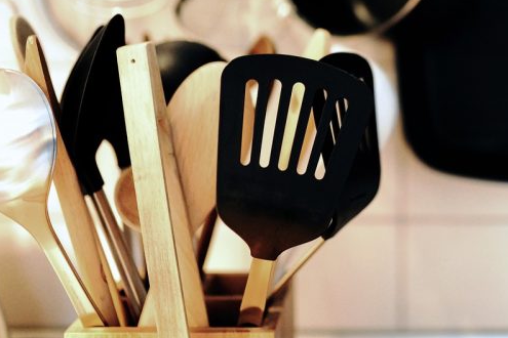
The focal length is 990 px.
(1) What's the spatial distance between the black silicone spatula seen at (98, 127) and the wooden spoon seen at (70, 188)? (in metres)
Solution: 0.044 metres
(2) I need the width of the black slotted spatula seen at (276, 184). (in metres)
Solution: 0.082 metres
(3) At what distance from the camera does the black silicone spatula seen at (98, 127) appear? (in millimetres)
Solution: 656 millimetres
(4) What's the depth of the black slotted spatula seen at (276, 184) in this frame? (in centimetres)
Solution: 61.4 centimetres
